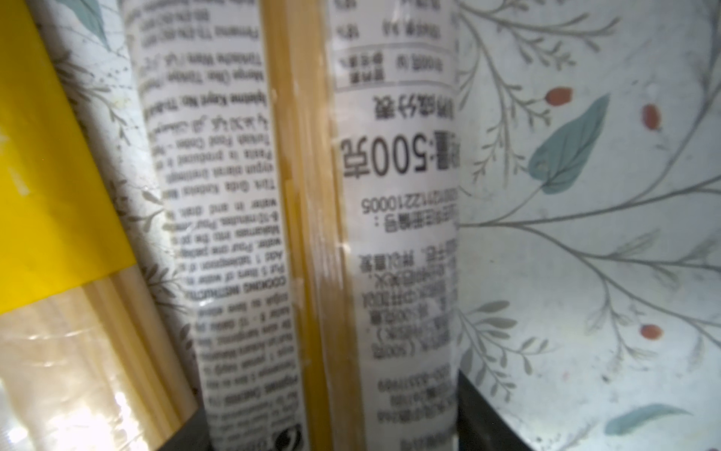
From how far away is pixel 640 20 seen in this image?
0.078m

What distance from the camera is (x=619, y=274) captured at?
0.293 feet

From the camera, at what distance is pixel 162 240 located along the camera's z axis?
3.60 inches

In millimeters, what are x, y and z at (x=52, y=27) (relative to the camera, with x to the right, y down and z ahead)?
(-96, -58, 81)

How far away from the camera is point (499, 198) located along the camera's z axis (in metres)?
0.087

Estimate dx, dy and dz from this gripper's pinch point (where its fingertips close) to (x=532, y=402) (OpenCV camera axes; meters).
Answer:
(0.073, 0.015, 0.003)

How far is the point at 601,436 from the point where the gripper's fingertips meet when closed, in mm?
104

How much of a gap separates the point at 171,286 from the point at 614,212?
16.0 cm

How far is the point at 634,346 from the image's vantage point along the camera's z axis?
0.093 m

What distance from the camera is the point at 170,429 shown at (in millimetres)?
85

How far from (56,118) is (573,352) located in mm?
189

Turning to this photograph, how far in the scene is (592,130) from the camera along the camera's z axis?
0.272ft

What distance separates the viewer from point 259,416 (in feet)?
0.189

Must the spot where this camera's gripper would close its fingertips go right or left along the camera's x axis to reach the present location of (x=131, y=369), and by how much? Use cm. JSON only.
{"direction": "left", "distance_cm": 6.7}

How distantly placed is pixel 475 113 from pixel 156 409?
0.456 ft

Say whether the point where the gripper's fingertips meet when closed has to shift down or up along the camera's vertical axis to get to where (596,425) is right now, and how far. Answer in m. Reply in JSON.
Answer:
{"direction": "down", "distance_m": 0.024}

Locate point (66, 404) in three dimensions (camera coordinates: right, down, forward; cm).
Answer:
(-8.2, 5.1, 7.4)

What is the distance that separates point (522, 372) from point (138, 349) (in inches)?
5.35

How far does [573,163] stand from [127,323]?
0.508ft

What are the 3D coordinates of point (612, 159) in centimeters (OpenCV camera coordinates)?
(8.8, -1.9, 8.4)

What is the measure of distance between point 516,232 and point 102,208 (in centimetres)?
14.0

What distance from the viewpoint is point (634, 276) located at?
0.089m
